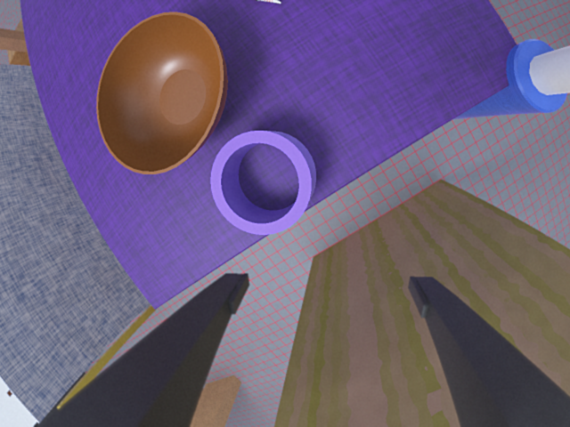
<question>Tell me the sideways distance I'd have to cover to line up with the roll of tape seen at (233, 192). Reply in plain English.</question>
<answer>Looks like 101mm left.</answer>
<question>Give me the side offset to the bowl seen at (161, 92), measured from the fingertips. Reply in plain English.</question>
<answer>Probably 200mm left.</answer>
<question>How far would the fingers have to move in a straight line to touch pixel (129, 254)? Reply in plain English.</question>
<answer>That's about 378mm.</answer>
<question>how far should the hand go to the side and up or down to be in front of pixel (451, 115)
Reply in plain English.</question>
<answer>Move 130mm right and 76mm up.</answer>
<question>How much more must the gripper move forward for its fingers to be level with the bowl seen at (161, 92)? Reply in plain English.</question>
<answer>I'd say 209mm.</answer>
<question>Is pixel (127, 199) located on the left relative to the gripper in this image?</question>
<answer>yes</answer>
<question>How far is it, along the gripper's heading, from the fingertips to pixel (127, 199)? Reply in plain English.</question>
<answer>Close to 213mm.</answer>
